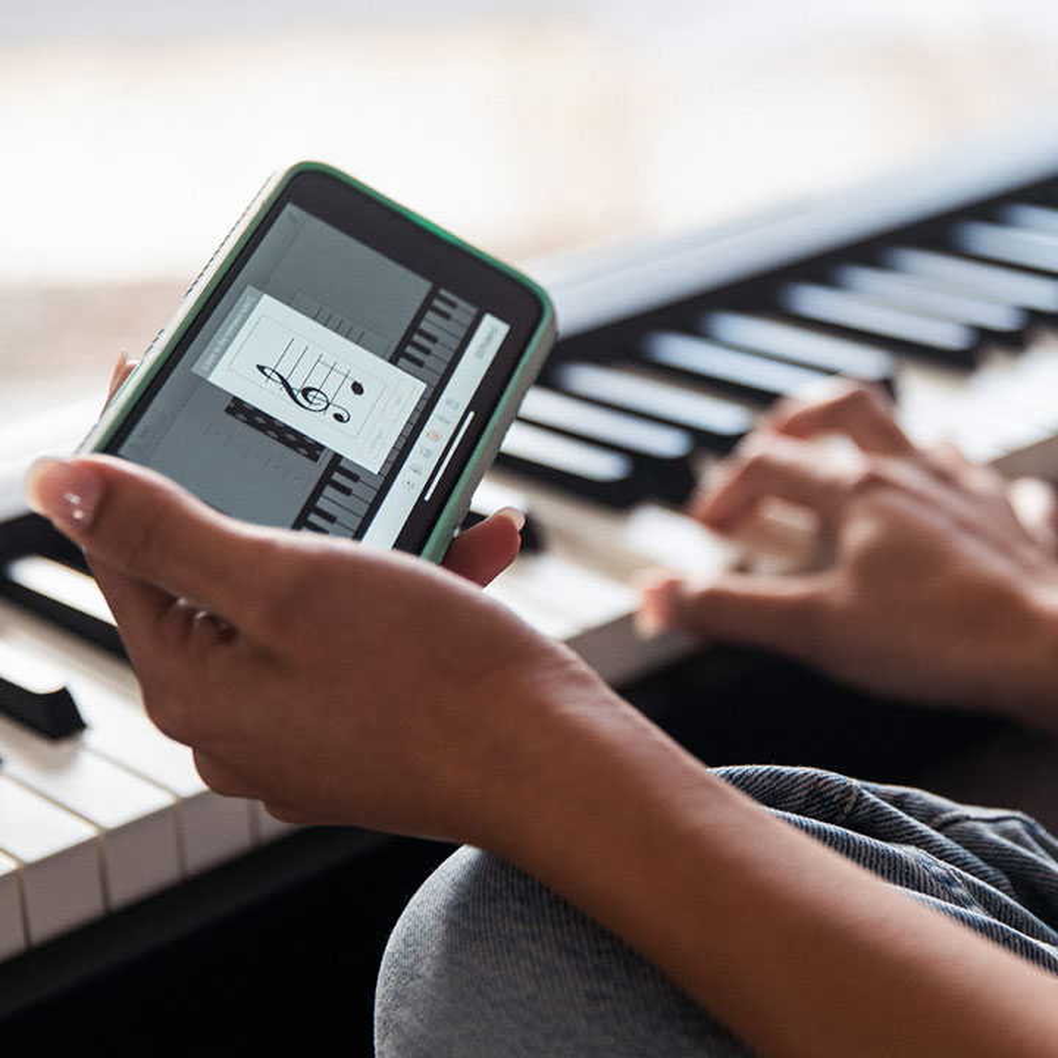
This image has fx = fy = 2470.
[request] i need the depth for the smartphone
[reply] 60.4 cm
[request] By what amount is the black piano key located at 879,319 deeper than the green phone case located at 228,259?
[reply] 40.7 cm
[request] Let me know whether the point at 592,488 is farther from the camera than 200 cm.
[reply] nope
[request] The point at 858,634 is it farther from camera than the point at 485,620?
[reply] yep
